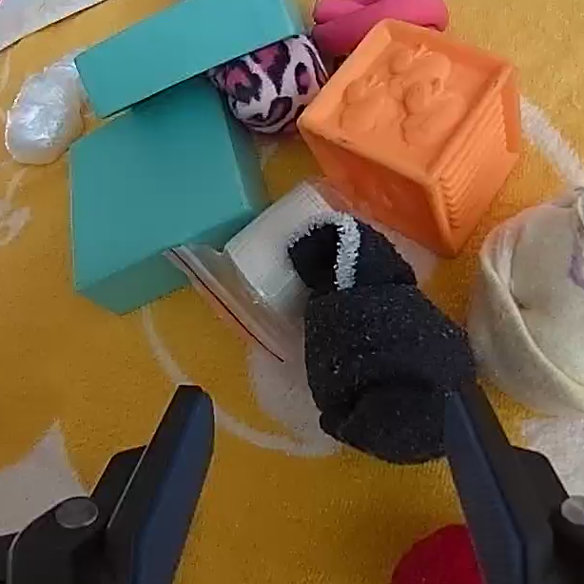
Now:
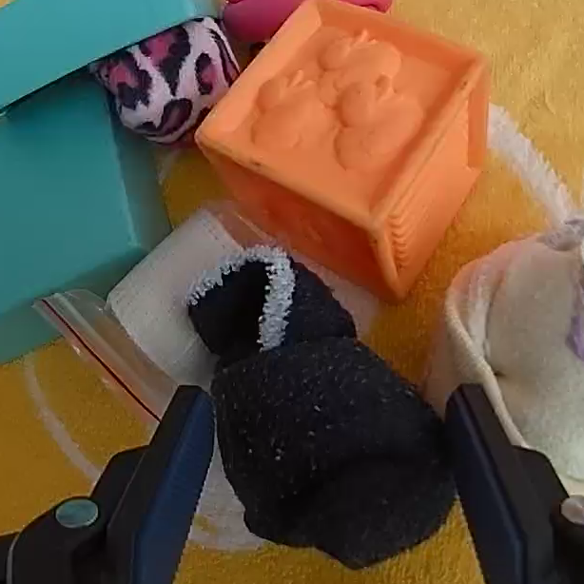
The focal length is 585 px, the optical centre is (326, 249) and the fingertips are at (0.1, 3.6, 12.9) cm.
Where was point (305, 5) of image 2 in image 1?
[378, 25]
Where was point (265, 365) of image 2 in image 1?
[337, 302]
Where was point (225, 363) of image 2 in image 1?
[314, 296]
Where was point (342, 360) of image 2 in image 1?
[396, 303]
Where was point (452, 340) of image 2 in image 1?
[485, 281]
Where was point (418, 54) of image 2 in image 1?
[463, 62]
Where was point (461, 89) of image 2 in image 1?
[495, 86]
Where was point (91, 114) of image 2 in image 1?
[208, 108]
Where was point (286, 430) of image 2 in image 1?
[343, 352]
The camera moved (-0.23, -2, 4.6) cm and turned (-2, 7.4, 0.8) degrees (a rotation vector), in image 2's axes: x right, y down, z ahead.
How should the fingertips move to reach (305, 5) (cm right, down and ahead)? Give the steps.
Same point in image 1: (378, 25)
Lens distortion: too large to triangulate
Estimated depth: about 14.8 cm
Right of the camera: about -0.6 cm
Down from the camera: about -6.6 cm
From the fingertips = (right, down, depth) - fingertips = (-0.6, -6.6, 14.8) - (0.1, 3.6, 12.9) = (-0.7, -10.2, 1.9) cm
Would the fingertips close on that exact spot? no
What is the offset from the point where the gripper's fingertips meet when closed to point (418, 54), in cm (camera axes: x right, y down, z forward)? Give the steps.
Same point in image 1: (463, 62)
Lens distortion: too large to triangulate
Estimated depth: about 13.6 cm
Right of the camera: about 2.2 cm
Down from the camera: about -4.7 cm
From the fingertips = (right, down, depth) - fingertips = (2.2, -4.7, 13.6) - (0.1, 3.6, 12.9) = (2.1, -8.3, 0.7) cm
Would the fingertips close on that exact spot? no
